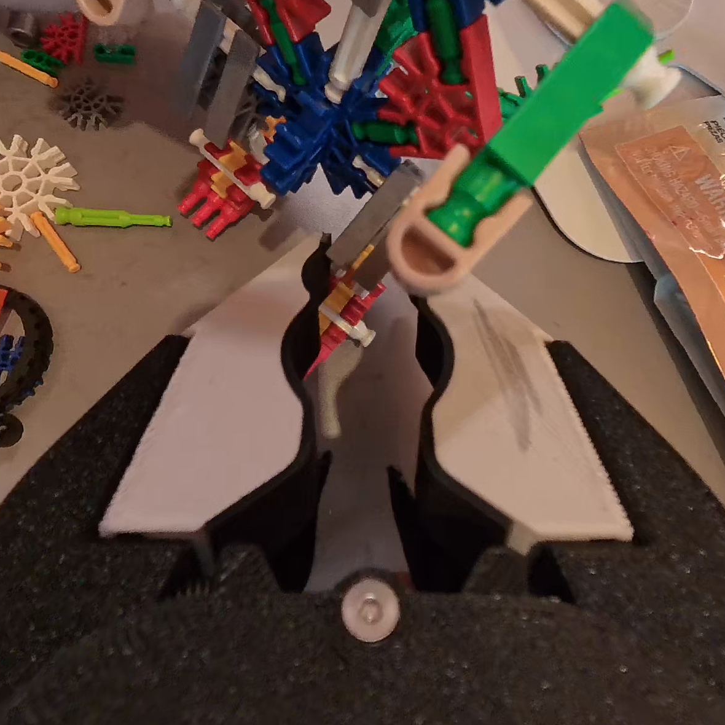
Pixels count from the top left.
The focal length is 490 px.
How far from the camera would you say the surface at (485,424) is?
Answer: Close to 0.080 m.
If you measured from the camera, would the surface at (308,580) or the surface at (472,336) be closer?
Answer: That would be the surface at (472,336).
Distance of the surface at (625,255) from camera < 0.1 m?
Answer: No
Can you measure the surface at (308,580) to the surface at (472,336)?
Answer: approx 0.103 m
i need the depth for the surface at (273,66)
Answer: Roughly 0.101 m.
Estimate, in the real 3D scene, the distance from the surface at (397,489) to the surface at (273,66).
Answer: I'd say 0.127 m.
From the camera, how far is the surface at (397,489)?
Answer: Estimated at 0.166 m.
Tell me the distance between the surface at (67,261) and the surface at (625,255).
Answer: It's about 0.199 m.
